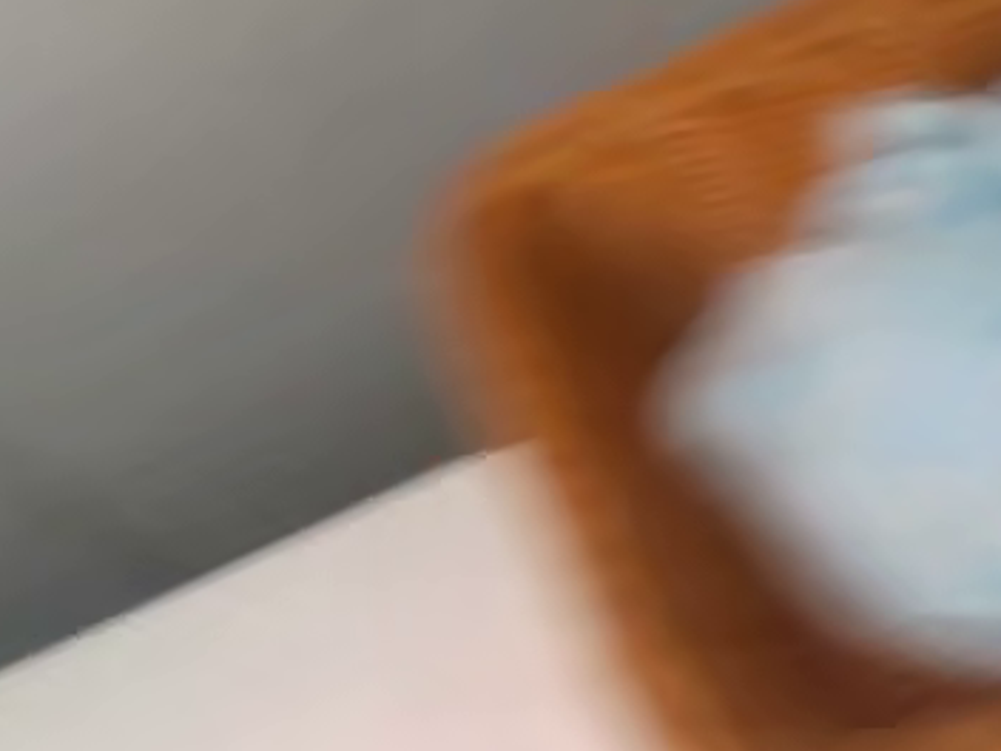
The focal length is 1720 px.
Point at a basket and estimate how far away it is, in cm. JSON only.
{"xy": [621, 593], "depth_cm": 41.9}
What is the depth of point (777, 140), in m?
0.45
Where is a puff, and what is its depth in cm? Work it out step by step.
Location: (988, 365)
Edge pixels: (935, 89), (935, 664)
Apparent size = 664 − 89 = 575 px
Real size ≈ 14.1 cm
Distance from the camera = focal length × real size ÷ apparent size = 1720 × 14.1 ÷ 575 = 42.2 cm
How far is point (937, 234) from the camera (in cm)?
40.7
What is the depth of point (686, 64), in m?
0.44
